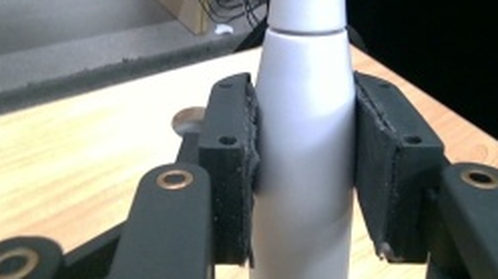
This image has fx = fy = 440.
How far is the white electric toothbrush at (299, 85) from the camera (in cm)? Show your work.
Physical size ~ 2.0 cm
Endpoints: (258, 85), (352, 87)
Size in the image = sqrt((352 - 258)**2 + (87 - 85)**2) = 94 px
Distance = focal length * physical size / size in the image = 440 * 2.0 / 94 = 9.4 cm
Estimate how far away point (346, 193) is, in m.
0.099
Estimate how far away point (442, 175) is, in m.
0.072
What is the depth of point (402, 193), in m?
0.077
